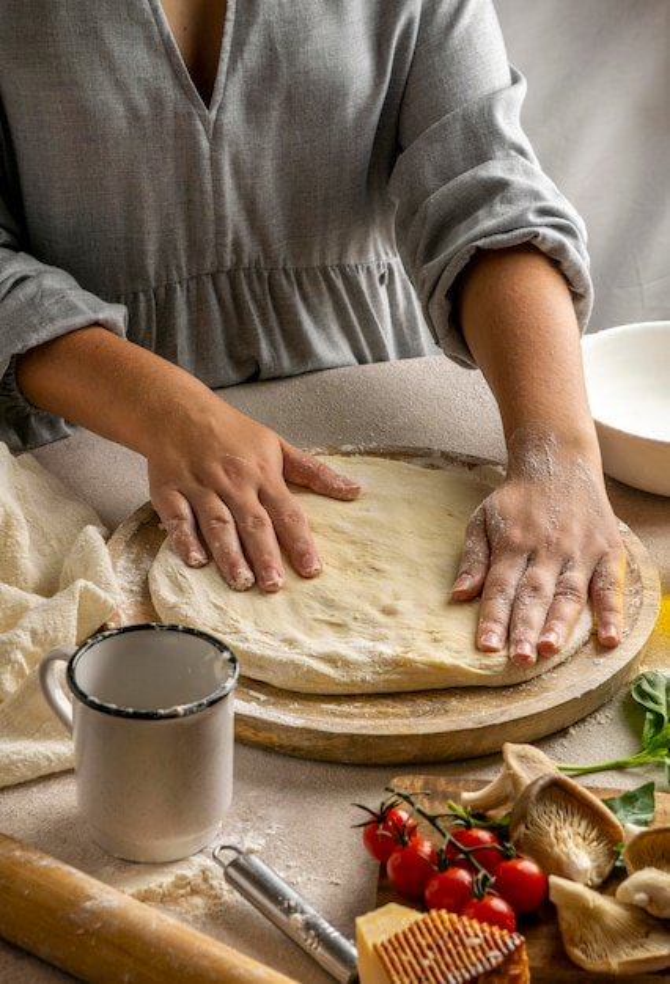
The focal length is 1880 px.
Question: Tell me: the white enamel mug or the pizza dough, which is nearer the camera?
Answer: The white enamel mug

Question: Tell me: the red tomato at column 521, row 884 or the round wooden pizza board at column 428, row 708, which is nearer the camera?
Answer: The red tomato

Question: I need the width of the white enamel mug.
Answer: 80 millimeters

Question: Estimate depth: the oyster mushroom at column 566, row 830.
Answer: 926 millimeters

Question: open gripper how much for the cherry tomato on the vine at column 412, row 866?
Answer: 29 millimeters

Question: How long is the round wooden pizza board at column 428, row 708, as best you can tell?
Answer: 294 millimeters

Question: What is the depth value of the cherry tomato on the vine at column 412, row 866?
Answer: 918 millimeters

